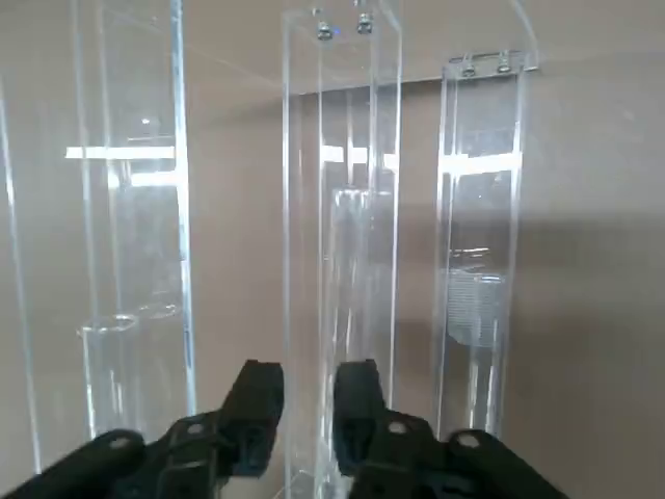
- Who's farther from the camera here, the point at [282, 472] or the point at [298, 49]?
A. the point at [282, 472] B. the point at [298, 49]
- A
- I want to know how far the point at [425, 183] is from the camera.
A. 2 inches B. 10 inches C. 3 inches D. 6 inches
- B
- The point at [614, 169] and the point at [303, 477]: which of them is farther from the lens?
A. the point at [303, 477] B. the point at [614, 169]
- A
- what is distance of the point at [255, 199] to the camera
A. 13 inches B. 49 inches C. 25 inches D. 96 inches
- A
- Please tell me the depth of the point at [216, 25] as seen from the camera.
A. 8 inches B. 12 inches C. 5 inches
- B
